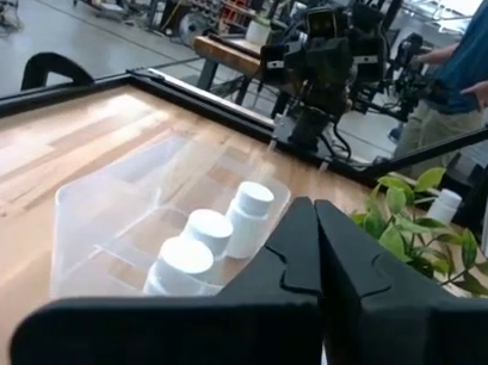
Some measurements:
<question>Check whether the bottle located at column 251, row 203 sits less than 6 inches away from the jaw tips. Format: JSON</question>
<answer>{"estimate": false}</answer>
